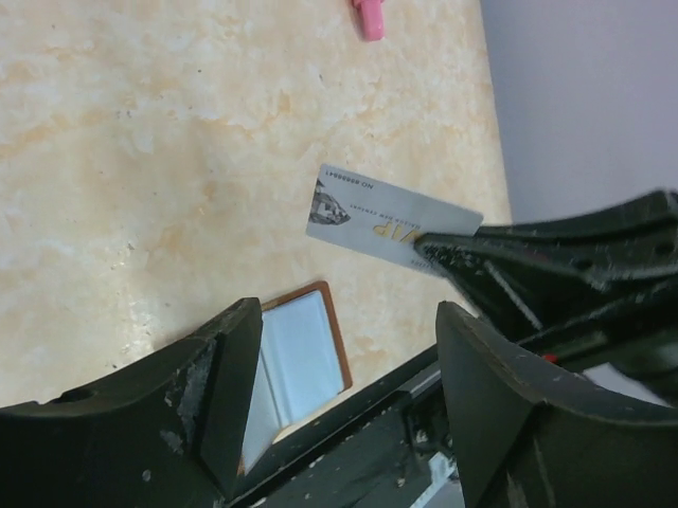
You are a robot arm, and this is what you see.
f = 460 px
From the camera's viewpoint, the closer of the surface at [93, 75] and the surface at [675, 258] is the surface at [675, 258].
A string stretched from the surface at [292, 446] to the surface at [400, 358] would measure 15.8 cm.
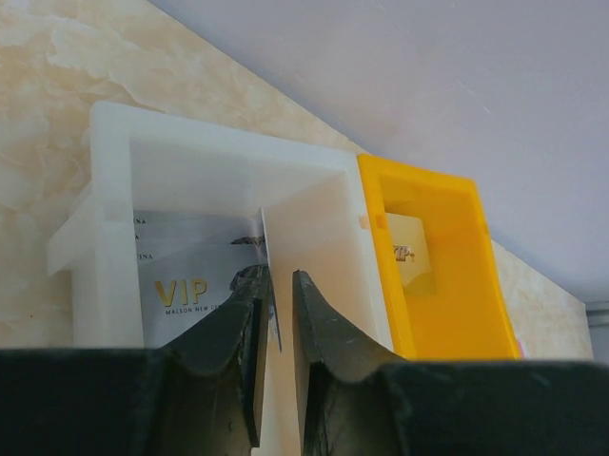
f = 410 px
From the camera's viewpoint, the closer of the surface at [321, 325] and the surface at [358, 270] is the surface at [321, 325].
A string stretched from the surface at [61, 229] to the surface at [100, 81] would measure 8.7 cm.
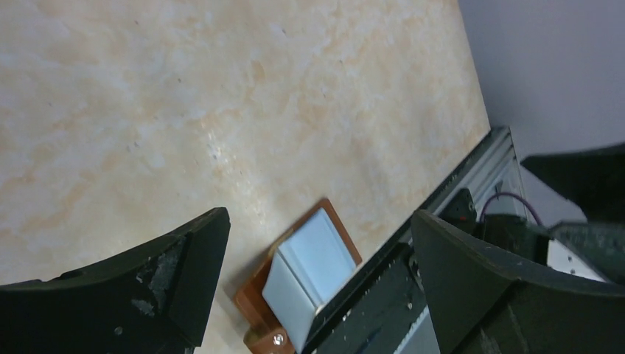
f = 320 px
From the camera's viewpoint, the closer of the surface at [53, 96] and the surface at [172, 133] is the surface at [53, 96].
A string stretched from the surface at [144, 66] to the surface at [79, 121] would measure 6.8 cm.
